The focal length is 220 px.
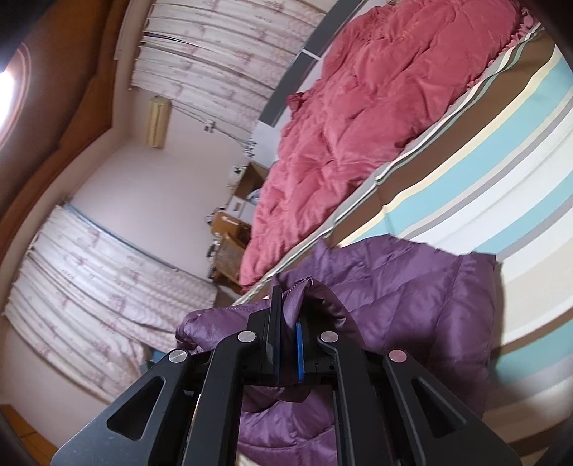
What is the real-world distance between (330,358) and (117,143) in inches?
139.19

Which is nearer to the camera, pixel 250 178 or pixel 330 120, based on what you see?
pixel 330 120

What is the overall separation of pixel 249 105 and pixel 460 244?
8.024ft

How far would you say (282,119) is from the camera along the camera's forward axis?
6.850 ft

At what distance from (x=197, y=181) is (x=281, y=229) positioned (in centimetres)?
245.4

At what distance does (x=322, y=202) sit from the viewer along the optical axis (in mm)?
556

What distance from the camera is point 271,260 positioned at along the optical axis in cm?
76.1

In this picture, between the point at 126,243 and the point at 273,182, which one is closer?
the point at 273,182

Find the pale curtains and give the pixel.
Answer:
[201, 54]

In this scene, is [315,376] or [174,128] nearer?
[315,376]

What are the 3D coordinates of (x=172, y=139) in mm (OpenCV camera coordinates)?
(-1557, -1391, 2528)

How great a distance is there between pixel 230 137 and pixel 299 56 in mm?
1306

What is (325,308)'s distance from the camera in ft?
0.330

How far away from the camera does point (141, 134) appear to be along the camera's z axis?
240.9 centimetres

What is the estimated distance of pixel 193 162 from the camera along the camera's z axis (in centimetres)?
282.1

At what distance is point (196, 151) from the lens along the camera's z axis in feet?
8.761

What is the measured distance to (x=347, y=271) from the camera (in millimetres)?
272

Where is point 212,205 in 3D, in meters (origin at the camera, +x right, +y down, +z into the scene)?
(-0.929, -0.446, 2.692)
